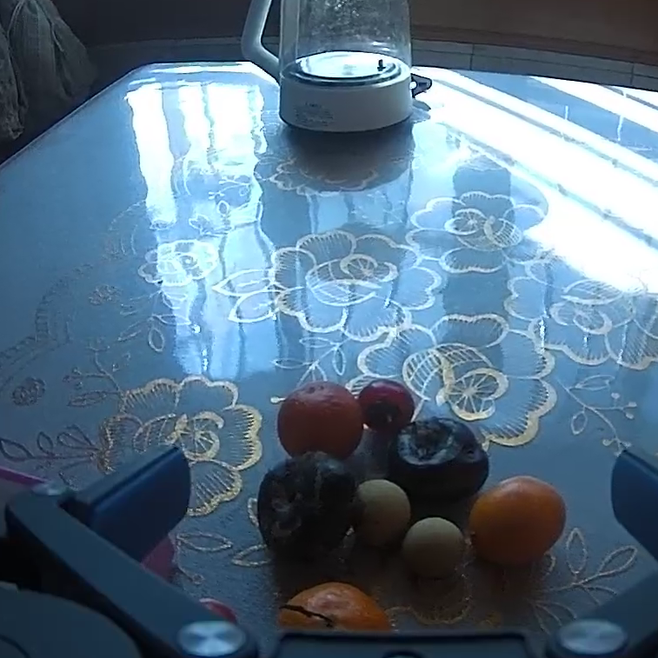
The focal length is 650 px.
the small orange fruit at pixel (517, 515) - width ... 3.8 centimeters
